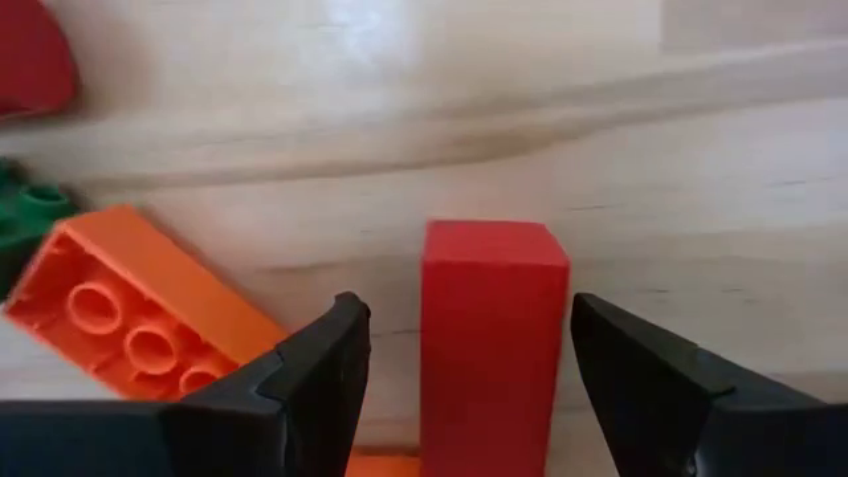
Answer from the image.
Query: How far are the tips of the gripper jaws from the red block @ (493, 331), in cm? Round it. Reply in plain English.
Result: The straight-line distance between the gripper tips and the red block @ (493, 331) is 2 cm.
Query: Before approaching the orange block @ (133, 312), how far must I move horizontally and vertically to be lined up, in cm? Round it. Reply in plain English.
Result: To center the orange block @ (133, 312) on the tool axis, the gripper moves 8 cm left and 0 cm up.
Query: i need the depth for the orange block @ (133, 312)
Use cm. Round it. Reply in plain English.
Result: Looking through the camera, the orange block @ (133, 312) is about 10 cm away.
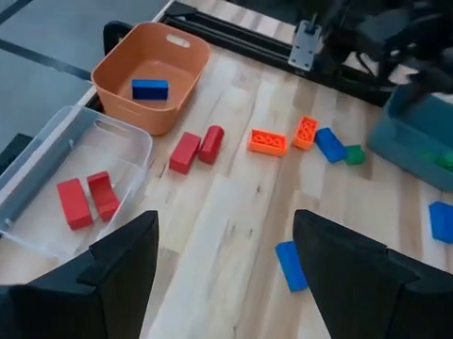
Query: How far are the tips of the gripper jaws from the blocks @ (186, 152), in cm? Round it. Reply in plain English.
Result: The straight-line distance between the gripper tips and the blocks @ (186, 152) is 38 cm.
